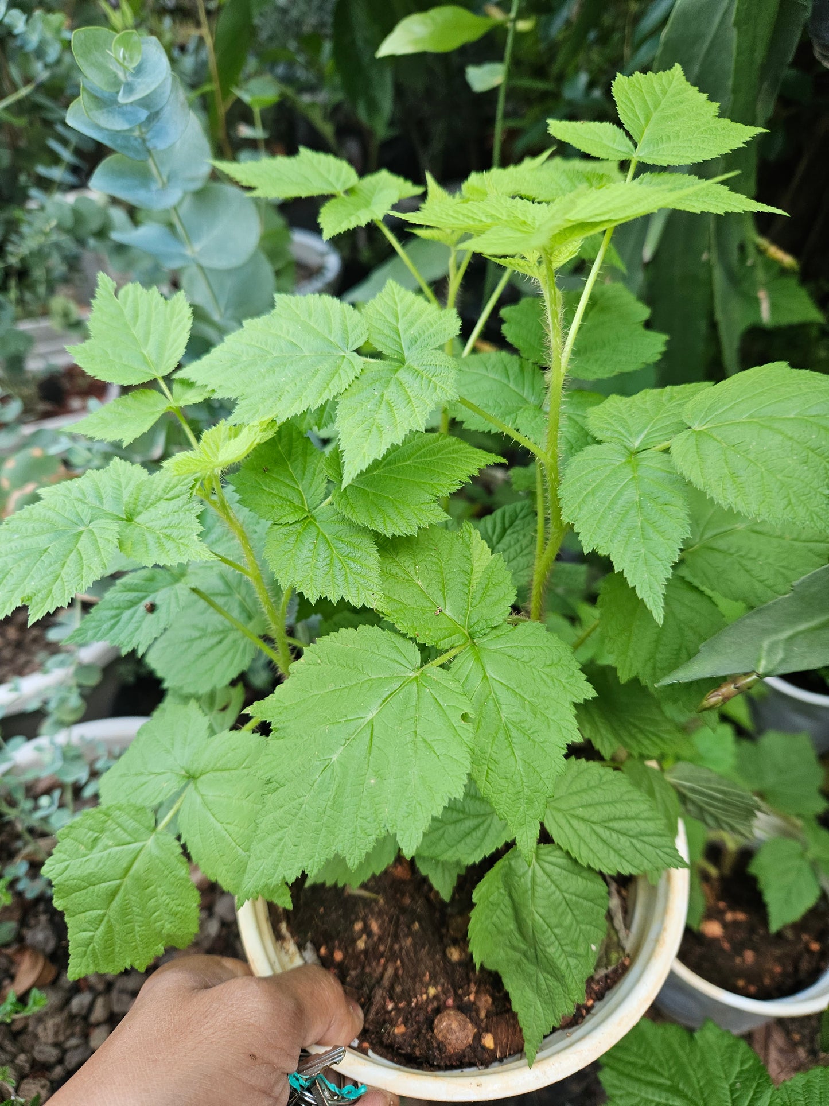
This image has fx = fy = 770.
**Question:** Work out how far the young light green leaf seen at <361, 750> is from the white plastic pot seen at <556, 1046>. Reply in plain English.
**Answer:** Around 17.6cm.

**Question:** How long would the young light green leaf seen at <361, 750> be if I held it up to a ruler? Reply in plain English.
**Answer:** It comes to about 10.3cm.

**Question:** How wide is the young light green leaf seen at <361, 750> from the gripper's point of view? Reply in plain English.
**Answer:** Around 7.2cm across.

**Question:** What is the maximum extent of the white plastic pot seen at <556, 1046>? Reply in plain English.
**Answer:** About 18.0cm.

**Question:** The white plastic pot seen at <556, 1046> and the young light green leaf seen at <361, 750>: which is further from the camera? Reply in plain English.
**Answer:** The white plastic pot is further.

